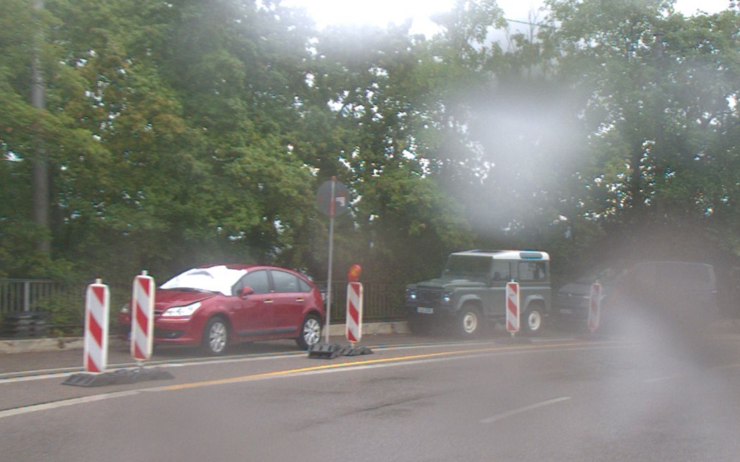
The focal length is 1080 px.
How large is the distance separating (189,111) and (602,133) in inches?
601

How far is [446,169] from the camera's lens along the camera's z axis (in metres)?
30.5

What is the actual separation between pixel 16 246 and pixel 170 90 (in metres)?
4.95

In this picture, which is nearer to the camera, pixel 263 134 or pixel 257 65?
pixel 257 65

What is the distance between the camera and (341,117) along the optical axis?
30.1 metres

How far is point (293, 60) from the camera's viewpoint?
28161mm

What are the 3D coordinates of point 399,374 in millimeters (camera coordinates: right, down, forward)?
(450, 2097, 16404)

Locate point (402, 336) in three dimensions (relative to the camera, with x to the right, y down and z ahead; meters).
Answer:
(0.76, 2.36, 25.15)

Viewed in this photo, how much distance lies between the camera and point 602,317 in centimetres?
2760

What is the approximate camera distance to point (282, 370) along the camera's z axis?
16458 mm

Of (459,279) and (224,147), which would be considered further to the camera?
(459,279)

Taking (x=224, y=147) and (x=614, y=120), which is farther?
(x=614, y=120)

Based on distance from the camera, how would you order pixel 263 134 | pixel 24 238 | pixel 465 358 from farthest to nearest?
pixel 263 134, pixel 24 238, pixel 465 358

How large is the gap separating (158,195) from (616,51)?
20786 mm

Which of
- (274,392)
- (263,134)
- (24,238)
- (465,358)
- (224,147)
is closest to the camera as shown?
(274,392)

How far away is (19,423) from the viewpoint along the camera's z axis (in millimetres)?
10266

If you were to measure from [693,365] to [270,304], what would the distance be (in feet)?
24.9

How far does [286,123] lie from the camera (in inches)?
1088

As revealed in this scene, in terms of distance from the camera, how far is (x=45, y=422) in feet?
33.6

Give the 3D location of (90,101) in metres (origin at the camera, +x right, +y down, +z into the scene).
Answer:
(-5.49, -2.43, 21.61)

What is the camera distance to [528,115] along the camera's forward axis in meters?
31.1

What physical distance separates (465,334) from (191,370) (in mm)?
9866

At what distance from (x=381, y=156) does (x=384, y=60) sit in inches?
246
